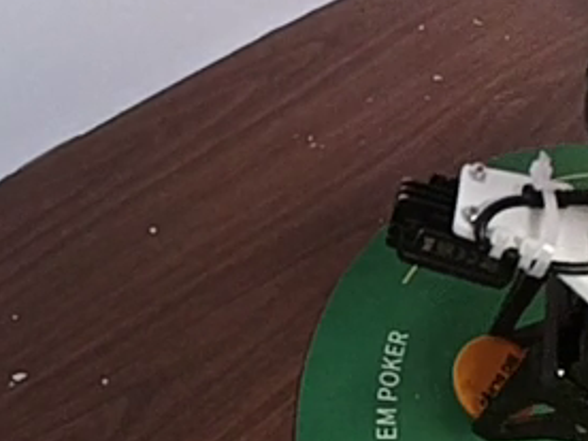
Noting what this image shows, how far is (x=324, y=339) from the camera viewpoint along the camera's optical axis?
411 millimetres

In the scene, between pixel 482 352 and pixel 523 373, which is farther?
pixel 482 352

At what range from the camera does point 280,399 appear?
385mm

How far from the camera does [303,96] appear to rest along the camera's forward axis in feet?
1.918

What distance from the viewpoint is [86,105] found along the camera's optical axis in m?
0.568

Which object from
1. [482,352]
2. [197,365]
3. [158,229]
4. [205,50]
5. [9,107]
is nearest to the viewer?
[482,352]

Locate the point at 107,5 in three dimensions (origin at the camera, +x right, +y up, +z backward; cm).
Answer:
(-14.4, 17.2, -53.7)

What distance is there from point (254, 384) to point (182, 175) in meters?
0.189

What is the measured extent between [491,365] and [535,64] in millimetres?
349

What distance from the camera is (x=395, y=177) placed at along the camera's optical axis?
510 mm

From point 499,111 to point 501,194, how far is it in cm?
31.0

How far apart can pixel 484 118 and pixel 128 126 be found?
0.939ft

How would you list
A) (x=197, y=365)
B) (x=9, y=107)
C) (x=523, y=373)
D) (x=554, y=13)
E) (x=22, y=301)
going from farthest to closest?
(x=554, y=13) > (x=9, y=107) > (x=22, y=301) > (x=197, y=365) > (x=523, y=373)

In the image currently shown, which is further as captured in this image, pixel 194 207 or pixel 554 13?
pixel 554 13

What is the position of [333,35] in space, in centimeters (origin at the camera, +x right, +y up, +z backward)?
(3.9, 17.2, -65.3)

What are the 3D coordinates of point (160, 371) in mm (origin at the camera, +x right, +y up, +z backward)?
(-76, -87, -401)

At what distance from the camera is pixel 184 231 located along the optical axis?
1.576 ft

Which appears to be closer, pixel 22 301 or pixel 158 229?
pixel 22 301

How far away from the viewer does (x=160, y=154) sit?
1.770 feet

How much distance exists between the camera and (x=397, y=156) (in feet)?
1.732

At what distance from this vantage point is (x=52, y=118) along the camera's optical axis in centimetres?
54.9

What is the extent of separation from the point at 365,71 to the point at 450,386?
12.40 inches

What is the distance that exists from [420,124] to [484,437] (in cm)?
28.6
